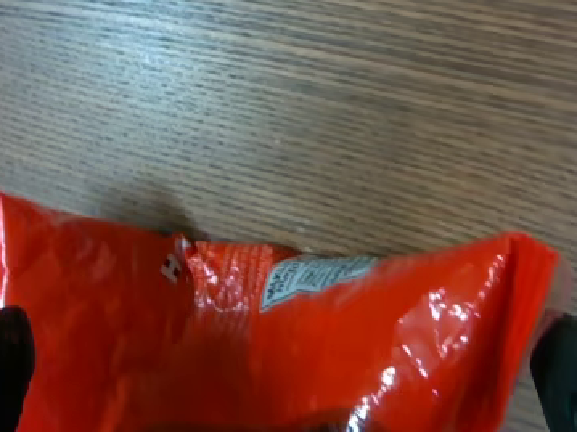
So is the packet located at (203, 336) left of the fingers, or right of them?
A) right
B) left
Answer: B
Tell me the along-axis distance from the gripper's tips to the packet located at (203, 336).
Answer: 2.0 cm.
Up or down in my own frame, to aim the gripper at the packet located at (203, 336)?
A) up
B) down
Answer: B
